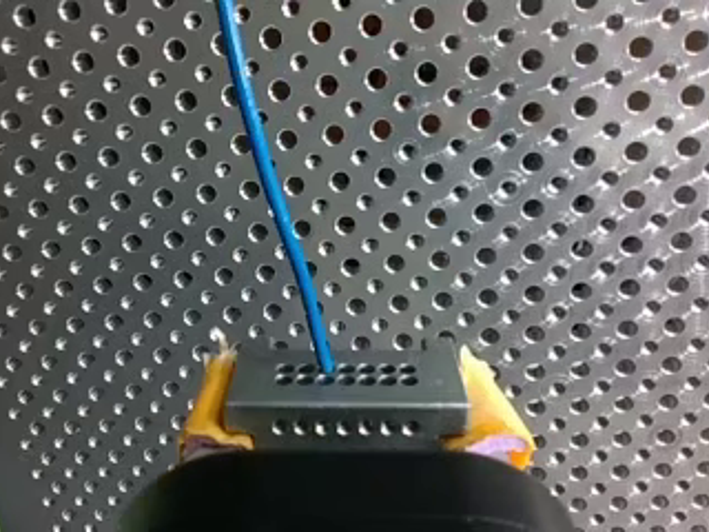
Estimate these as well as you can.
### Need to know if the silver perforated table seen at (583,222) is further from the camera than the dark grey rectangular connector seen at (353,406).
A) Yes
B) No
A

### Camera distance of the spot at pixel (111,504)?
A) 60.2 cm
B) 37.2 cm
B

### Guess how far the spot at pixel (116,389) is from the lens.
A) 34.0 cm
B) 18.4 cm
A

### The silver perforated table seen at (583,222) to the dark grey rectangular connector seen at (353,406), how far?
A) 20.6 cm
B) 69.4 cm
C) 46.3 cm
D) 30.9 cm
A

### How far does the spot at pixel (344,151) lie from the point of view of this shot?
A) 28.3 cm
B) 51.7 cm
A

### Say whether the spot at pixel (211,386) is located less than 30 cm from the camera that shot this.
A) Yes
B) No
A

